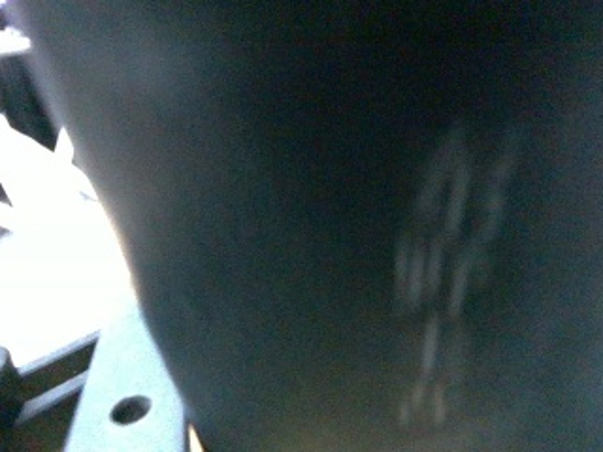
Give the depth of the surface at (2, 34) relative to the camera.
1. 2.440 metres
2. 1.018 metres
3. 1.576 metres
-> 3
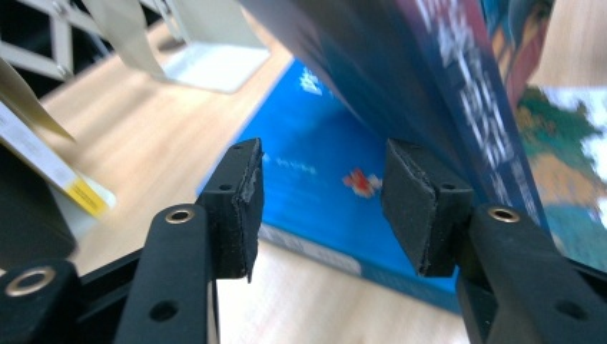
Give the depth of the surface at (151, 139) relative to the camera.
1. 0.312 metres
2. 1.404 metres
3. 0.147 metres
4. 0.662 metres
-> 1
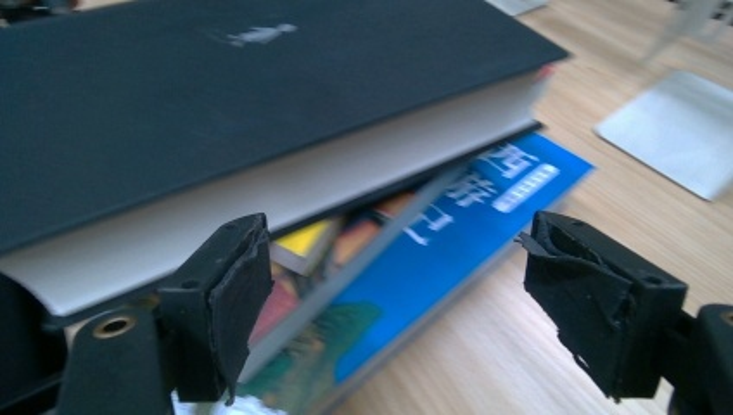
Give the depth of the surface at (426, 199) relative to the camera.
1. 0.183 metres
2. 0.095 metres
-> 1
